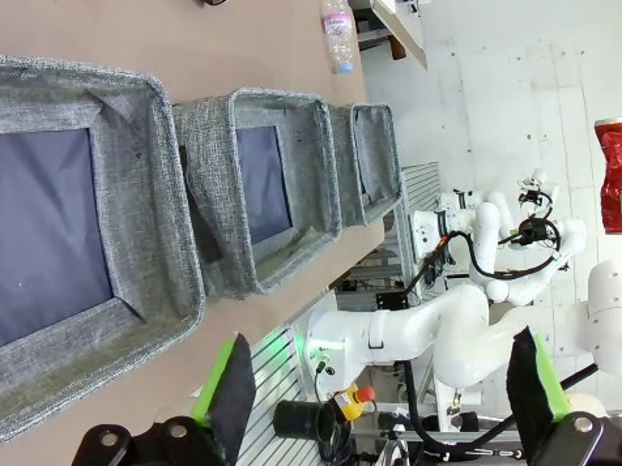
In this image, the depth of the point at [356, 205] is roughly 32 inches.
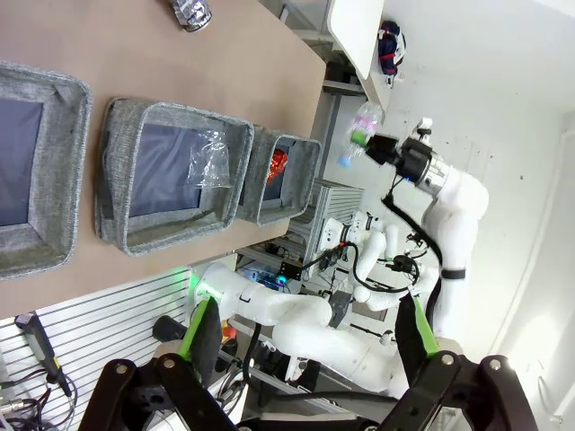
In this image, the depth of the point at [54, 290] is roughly 15 inches.
